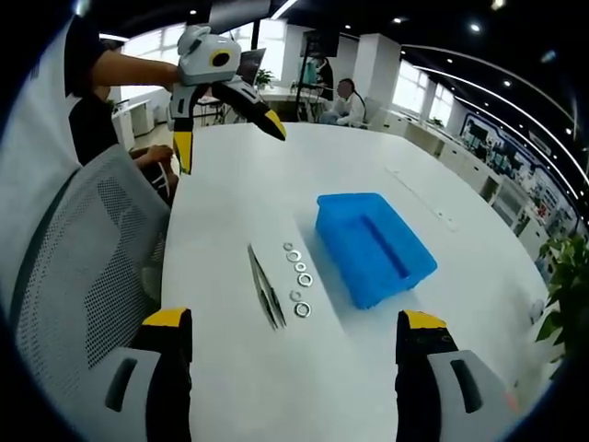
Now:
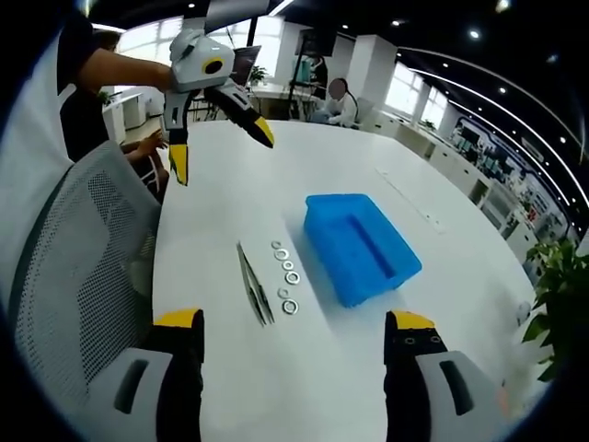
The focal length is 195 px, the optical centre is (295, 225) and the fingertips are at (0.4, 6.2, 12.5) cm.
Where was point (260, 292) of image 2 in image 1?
[272, 295]
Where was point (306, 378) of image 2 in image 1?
[319, 382]
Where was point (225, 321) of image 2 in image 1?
[236, 324]
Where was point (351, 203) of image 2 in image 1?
[363, 202]
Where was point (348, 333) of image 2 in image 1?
[362, 335]
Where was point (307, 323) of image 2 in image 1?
[321, 326]
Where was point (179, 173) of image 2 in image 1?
[183, 160]
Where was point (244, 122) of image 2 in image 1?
[254, 116]
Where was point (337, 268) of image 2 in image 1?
[350, 269]
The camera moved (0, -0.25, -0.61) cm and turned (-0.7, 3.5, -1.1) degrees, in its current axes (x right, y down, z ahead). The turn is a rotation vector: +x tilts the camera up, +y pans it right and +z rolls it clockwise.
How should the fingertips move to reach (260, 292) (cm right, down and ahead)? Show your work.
Same point in image 1: (272, 295)
Lens distortion: small
Corrected for the turn = (272, 295) rotated by (0.7, -3.5, 1.1) degrees = (259, 292)
Parallax in x = 259 - 260 = -1 px, too small to triangulate
Depth ~ 22.4 cm
Right of the camera ~ -4.3 cm
Down from the camera ~ 8.1 cm
Offset = (right, down, depth) - fingertips = (-4.3, 8.1, 22.4) - (0.4, 6.2, 12.5) = (-4.7, 1.9, 9.9) cm
Between the fingers? no
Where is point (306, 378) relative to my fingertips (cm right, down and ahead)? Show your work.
Same point in image 1: (319, 382)
Lens distortion: too large to triangulate
Depth ~ 15.6 cm
Right of the camera ~ 1.1 cm
Down from the camera ~ 15.9 cm
Offset = (right, down, depth) - fingertips = (1.1, 15.9, 15.6) - (0.4, 6.2, 12.5) = (0.7, 9.7, 3.1) cm
Between the fingers? no
